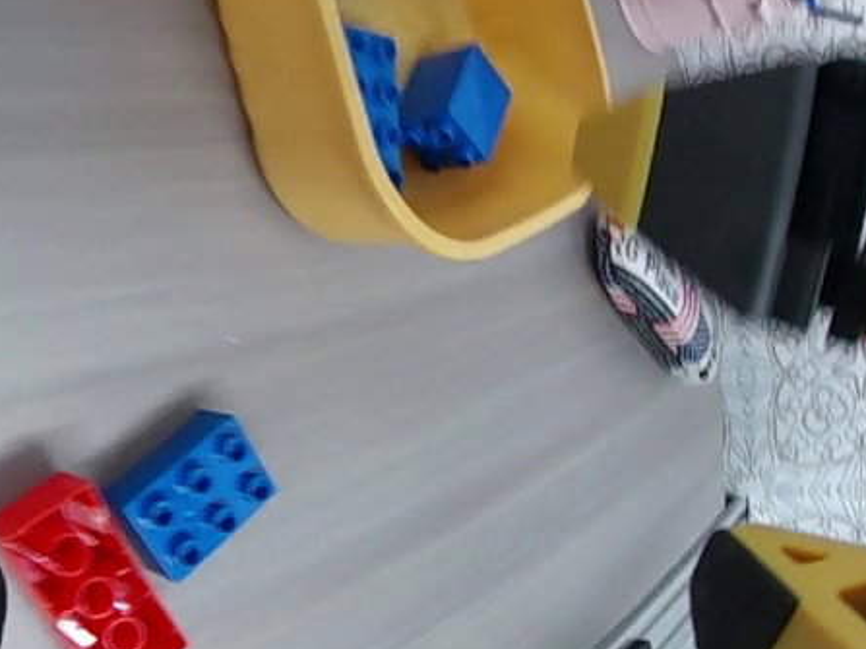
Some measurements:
- Quick one, camera's view: which side of the red brick at (90, 586) is farther from the gripper, right or left?
- left
- If the lone blue brick at (190, 491) is the target, which direction of camera turn would worsen the aim, right or left?
- right
